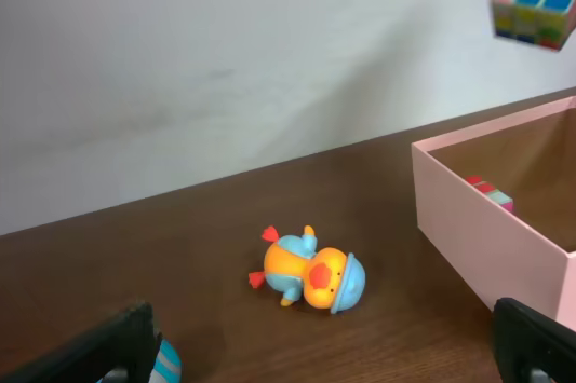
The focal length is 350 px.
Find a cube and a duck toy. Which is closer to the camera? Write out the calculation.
Cube: pixel (538, 22), depth ≈ 25.7 cm
Duck toy: pixel (320, 275), depth ≈ 29.1 cm
Comparison: 25.7 < 29.1
Answer: cube
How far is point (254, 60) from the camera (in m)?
0.54
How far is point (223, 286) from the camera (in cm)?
37.0
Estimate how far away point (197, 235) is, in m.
0.47
